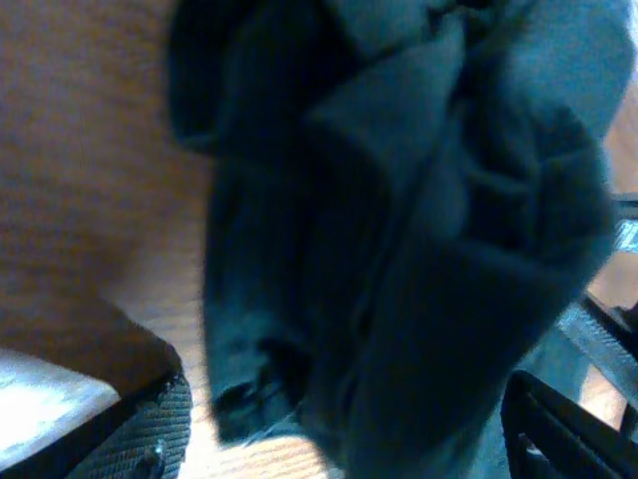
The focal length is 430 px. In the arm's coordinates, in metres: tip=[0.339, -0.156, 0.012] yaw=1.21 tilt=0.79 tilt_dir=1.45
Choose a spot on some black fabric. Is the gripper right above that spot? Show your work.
Black fabric: at (419, 306)
Going straight down, the gripper lands at: (334, 393)
Gap right in the image ≈ 0.011 m
Gap up in the image ≈ 0.022 m
Image right, in the arm's axes = (cos(yaw), sin(yaw)) = (cos(1.21), sin(1.21)) = (0.353, 0.936)
Image up, in the arm's axes = (-sin(yaw), cos(yaw)) = (-0.936, 0.353)
Move = gap right × image right + gap up × image up = 0.011 × (0.353, 0.936) + 0.022 × (-0.936, 0.353) = (-0.017, 0.018) m
Target = tip + move = (0.339, -0.156) + (-0.017, 0.018) = (0.322, -0.138) m
Length of the move = √((-0.017)² + 0.018²) = 0.025 m
Lined up (within 0.02 m)? 0.025 ≥ 0.02, so no
